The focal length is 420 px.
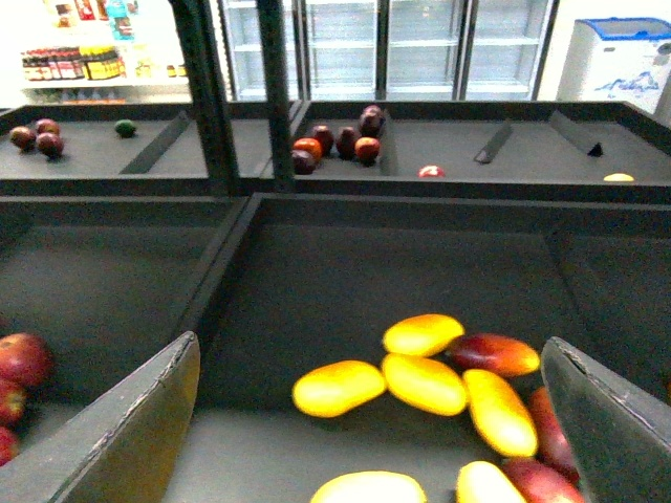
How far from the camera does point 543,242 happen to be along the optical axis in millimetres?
896

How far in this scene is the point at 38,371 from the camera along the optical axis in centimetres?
57.7

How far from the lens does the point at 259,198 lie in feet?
3.205

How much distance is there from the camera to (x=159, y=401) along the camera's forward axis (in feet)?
0.262

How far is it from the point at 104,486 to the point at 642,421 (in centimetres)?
9.0

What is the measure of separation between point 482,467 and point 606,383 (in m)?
0.406

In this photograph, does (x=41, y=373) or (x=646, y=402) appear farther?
(x=41, y=373)

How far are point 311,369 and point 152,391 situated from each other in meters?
0.559

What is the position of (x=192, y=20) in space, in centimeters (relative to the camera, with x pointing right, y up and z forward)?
(-26.5, 43.7, 76.4)

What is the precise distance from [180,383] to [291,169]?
894 millimetres

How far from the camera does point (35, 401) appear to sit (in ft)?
1.870

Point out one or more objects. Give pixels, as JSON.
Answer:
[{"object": "small dark green fruit", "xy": [126, 128]}]

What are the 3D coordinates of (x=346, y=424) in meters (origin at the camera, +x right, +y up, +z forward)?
(0.014, -0.216, 0.534)

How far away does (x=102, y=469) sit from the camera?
65mm

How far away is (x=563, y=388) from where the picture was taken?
0.092m

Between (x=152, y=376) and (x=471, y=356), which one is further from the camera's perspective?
(x=471, y=356)

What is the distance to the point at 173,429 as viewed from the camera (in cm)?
8.6

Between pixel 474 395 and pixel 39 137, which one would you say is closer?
pixel 474 395
